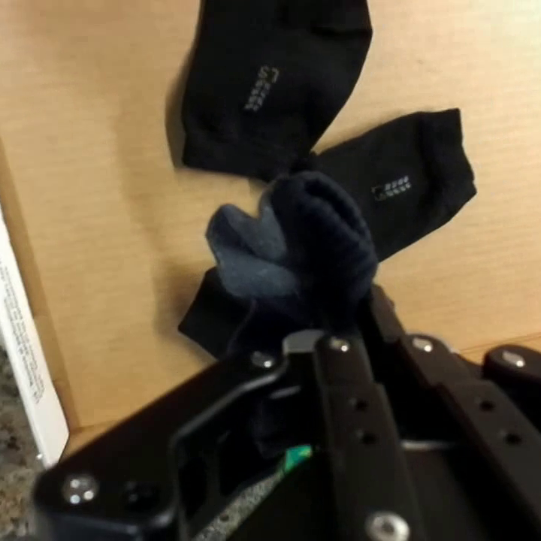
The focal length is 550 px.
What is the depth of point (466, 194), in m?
0.327
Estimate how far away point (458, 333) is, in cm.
37.2
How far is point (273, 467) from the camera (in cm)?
12.6
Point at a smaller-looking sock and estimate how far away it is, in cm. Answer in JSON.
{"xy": [398, 166], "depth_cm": 32.0}
